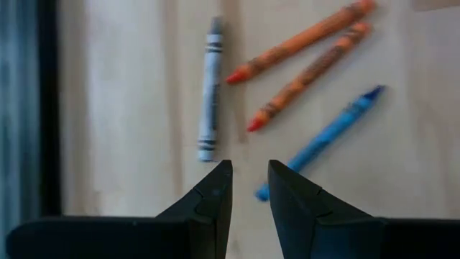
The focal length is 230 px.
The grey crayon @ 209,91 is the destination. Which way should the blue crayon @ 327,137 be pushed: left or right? left
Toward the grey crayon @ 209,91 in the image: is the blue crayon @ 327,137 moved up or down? up
